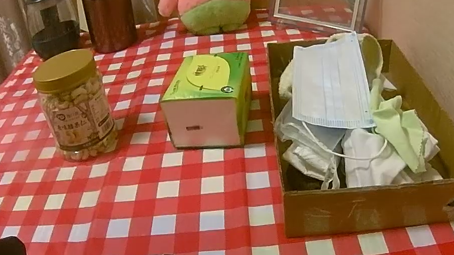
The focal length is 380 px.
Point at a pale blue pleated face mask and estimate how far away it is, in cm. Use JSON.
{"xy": [333, 87], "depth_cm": 45.2}
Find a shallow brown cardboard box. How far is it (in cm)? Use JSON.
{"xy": [380, 212], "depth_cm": 36.7}
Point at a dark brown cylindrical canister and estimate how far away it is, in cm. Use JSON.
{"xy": [108, 9], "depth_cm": 72.3}
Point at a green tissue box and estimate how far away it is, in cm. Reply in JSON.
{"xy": [210, 99], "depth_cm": 45.0}
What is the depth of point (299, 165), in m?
0.412
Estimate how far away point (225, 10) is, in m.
0.751
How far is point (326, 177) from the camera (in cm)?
39.5
